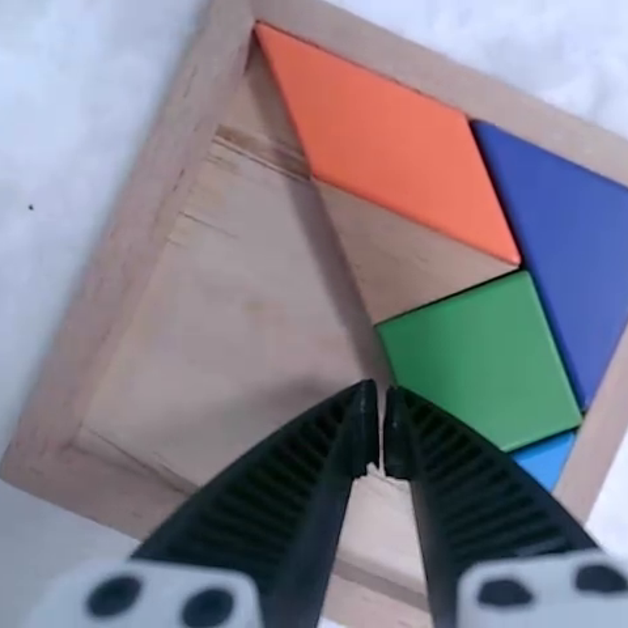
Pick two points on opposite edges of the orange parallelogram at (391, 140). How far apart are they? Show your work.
Real span ≈ 2.5 cm
Edges: (366, 199), (414, 90)
Span in pixels = sqrt((414 - 366)^2 + (199 - 90)^2) = 119 px
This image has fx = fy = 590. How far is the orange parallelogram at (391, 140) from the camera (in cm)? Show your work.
Depth = focal length * real span / span in pixels = 590 * 2.5 / 119 = 12.4 cm
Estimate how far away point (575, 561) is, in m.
0.08
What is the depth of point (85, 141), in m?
0.13
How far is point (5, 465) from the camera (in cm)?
13.1
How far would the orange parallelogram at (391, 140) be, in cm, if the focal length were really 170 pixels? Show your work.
Depth = focal length * real span / span in pixels = 170 * 2.5 / 119 = 3.6 cm
